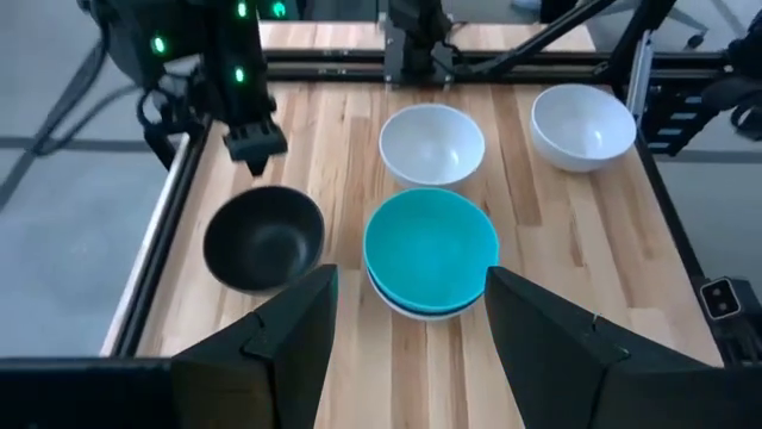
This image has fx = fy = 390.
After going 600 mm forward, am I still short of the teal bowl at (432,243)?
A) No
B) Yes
A
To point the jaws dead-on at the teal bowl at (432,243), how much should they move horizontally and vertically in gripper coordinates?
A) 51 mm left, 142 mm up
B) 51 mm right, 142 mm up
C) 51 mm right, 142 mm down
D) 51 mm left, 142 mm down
C
